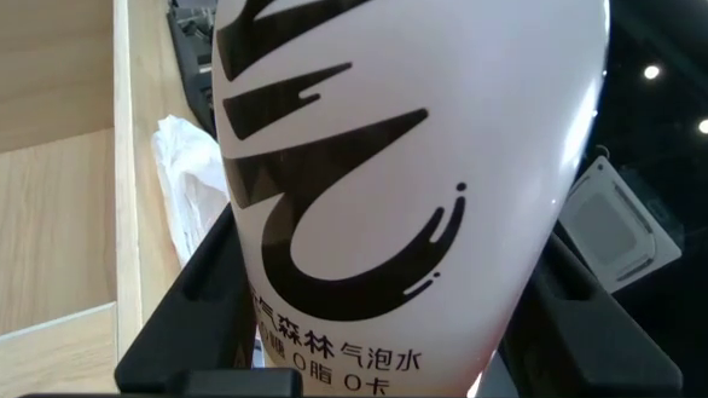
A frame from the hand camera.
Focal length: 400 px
**Question:** Is pixel <555, 283> at less than 4 centimetres from the camera? Answer yes or no.
**Answer:** No

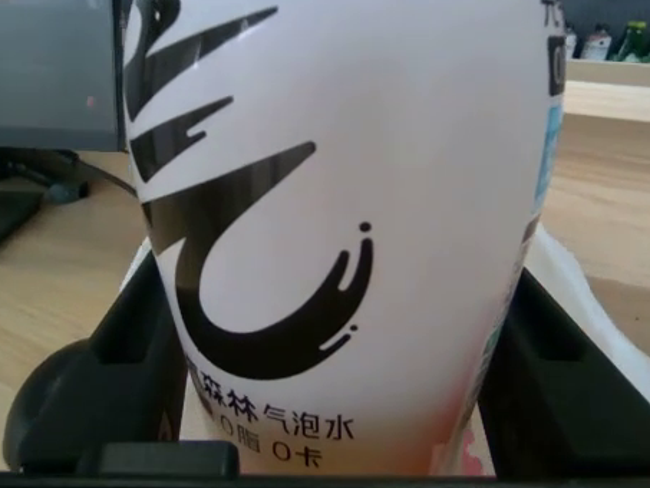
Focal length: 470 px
**Question:** Is pixel <72, 398> at less than 10 centimetres from the camera? Answer yes or no.
**Answer:** Yes

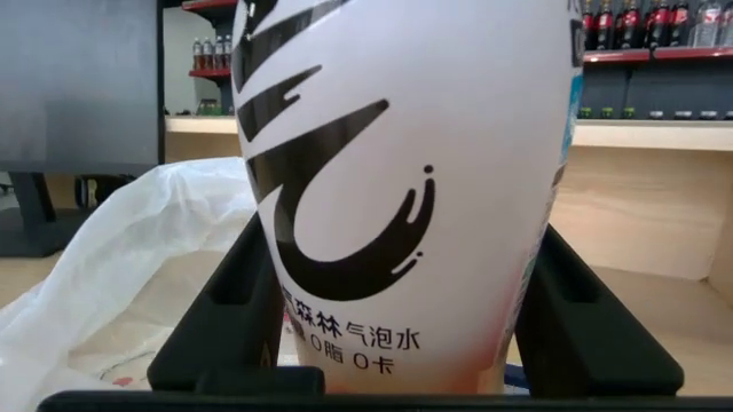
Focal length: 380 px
**Question:** Is pixel <522, 82> at less than 2.3 centimetres from the camera? Answer yes or no.
**Answer:** No

